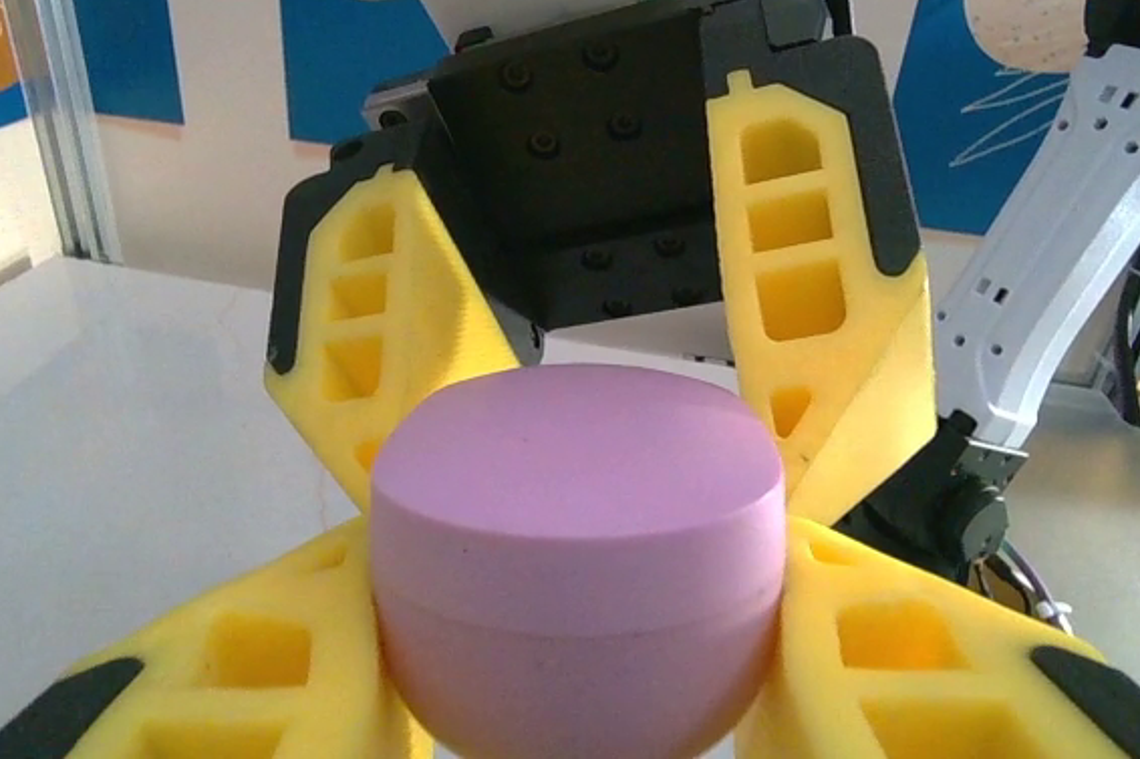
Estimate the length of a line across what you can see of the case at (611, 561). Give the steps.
Physical size ≈ 3.5 cm
Opposite edges: (371, 561), (784, 561)
Size in the image = 784 - 371 = 413 px
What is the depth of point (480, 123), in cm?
14.8
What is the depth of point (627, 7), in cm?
13.9
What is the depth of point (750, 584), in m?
0.064
